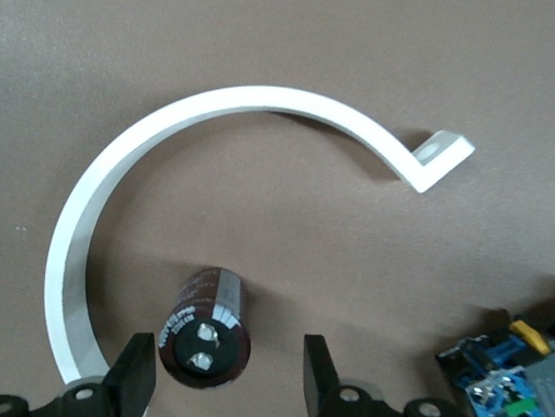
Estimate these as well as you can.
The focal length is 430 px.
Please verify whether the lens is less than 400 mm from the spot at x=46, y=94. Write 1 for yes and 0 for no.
1
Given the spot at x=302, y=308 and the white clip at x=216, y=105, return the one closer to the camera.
The white clip at x=216, y=105
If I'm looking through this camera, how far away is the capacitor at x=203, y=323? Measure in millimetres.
Approx. 133 mm
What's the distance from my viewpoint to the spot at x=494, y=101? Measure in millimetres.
Approx. 178 mm
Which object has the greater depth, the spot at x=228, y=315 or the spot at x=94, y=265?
The spot at x=94, y=265
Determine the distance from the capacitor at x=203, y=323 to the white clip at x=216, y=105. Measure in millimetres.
Approx. 74 mm
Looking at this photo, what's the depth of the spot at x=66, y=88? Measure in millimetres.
Approx. 163 mm
